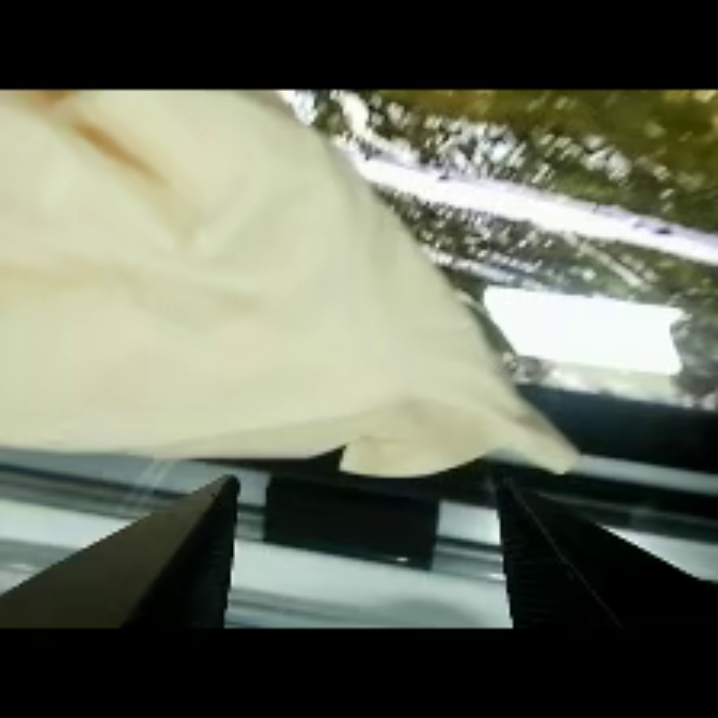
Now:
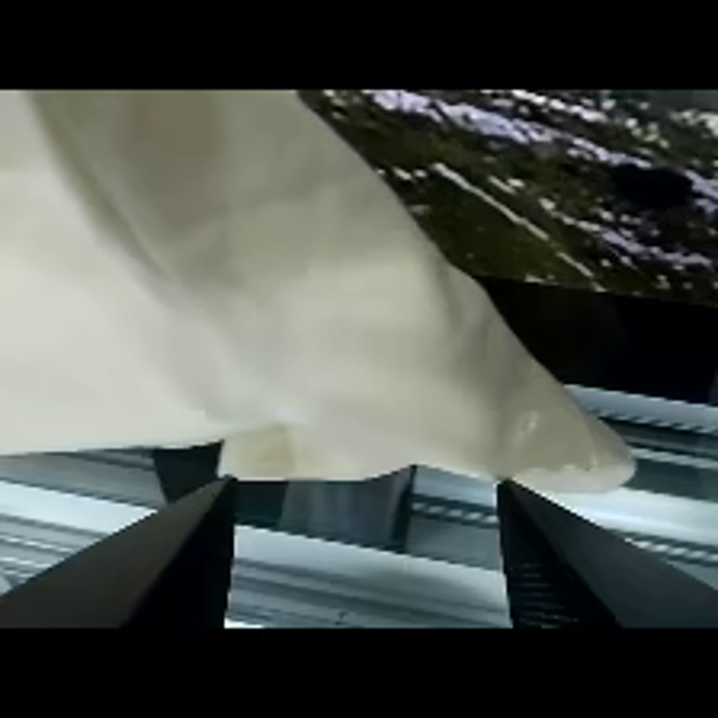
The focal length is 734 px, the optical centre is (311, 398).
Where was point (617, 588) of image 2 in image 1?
on the gripper
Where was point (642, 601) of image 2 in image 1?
on the gripper
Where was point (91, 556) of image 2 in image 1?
on the gripper
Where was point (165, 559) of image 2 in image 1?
on the gripper
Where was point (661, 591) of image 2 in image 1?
on the gripper
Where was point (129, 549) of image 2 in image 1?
on the gripper
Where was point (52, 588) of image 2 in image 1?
on the gripper
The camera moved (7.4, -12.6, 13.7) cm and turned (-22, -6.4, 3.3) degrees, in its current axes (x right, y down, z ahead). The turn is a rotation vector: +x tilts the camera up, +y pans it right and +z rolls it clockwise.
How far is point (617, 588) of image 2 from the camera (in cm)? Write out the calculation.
Same point in image 1: it moves with the camera, so can't triangulate
Estimated depth ≈ 12.2 cm
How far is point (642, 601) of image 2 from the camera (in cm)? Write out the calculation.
Same point in image 1: it moves with the camera, so can't triangulate
Estimated depth ≈ 11.4 cm
